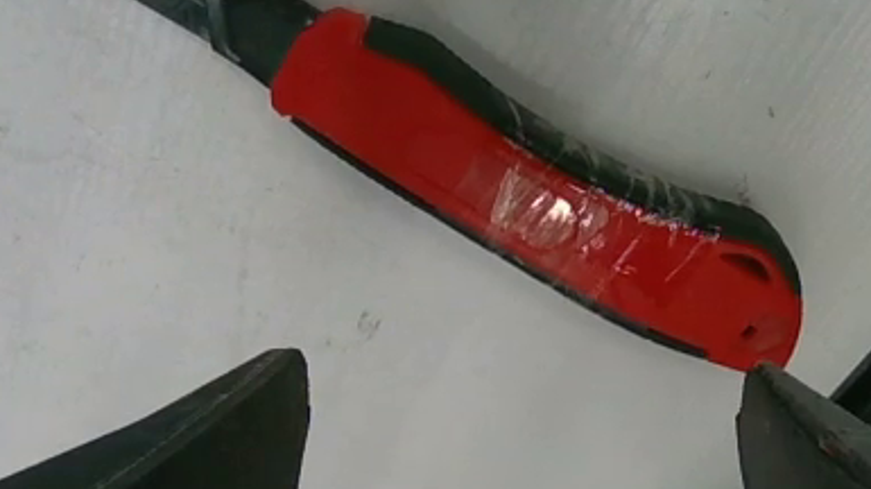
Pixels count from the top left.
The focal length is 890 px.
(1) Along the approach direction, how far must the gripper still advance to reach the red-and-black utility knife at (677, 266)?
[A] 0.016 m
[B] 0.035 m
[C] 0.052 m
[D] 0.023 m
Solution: C
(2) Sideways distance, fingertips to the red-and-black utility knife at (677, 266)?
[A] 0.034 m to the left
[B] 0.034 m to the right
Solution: B
